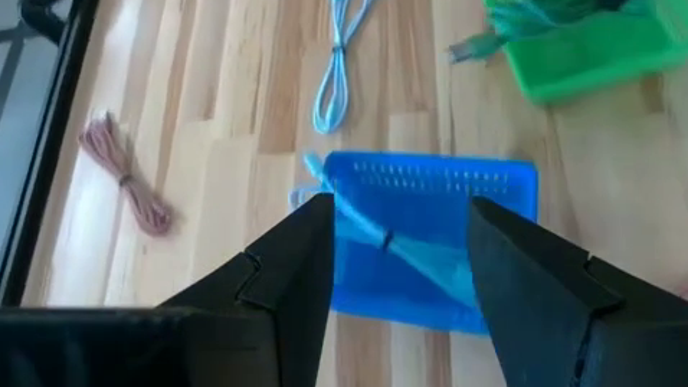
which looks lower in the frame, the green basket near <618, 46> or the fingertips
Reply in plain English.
In the frame, the fingertips appear lower than the green basket near <618, 46>.
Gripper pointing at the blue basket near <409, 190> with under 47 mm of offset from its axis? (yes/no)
No.
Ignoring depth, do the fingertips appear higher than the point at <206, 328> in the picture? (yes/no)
Yes.
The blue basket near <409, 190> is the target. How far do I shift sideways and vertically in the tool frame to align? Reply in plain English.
Go 29 mm right and 112 mm down.
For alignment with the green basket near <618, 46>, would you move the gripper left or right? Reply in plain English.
I'd say right.
